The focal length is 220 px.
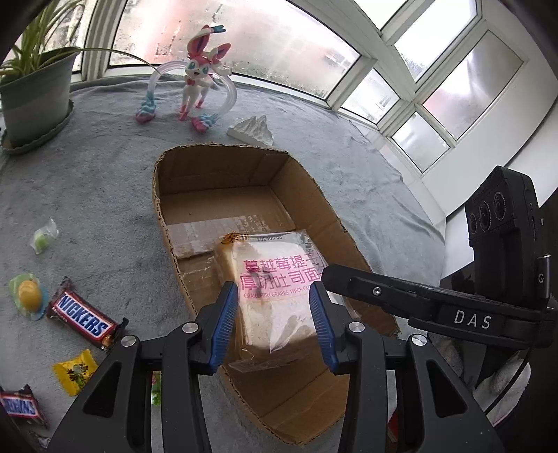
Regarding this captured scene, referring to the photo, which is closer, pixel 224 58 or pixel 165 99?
pixel 165 99

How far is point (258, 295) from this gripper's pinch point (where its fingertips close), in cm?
2.5

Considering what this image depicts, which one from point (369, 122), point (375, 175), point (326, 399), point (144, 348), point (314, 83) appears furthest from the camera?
point (369, 122)

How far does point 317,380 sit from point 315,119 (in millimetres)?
687

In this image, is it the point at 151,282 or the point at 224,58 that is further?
the point at 224,58

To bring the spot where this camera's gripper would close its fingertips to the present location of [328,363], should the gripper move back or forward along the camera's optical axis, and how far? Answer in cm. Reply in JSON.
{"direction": "back", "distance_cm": 6.1}

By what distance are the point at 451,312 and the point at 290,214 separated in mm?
232

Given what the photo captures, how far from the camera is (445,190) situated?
1084 millimetres

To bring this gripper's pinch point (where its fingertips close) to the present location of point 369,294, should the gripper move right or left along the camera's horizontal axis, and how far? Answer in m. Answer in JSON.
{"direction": "right", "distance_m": 0.053}

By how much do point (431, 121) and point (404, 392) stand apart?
1.624 metres

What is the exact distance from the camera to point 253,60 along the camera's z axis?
1.578ft

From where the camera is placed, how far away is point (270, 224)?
260 mm

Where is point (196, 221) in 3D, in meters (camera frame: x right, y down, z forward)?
(-0.082, -0.010, 0.212)

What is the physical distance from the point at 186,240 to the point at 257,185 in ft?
0.426

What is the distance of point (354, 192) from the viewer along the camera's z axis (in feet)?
1.446

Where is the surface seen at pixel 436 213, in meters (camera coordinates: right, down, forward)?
(0.881, -0.099, 0.927)

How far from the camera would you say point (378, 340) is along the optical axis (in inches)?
2.62

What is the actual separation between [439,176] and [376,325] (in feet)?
4.641

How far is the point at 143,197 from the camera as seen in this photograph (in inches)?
7.85

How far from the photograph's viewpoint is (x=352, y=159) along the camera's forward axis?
565 millimetres

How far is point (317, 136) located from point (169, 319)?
0.544 metres

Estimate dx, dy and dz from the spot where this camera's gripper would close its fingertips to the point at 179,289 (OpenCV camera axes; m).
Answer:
(-0.085, 0.016, 0.041)

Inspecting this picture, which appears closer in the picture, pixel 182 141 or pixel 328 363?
pixel 328 363

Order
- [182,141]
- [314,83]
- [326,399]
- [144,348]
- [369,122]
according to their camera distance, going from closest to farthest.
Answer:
[144,348], [326,399], [182,141], [314,83], [369,122]

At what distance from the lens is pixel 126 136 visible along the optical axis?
0.227 metres

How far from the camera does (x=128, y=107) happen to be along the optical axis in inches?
10.08

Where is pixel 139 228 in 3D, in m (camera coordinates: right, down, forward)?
(-0.133, -0.003, 0.180)
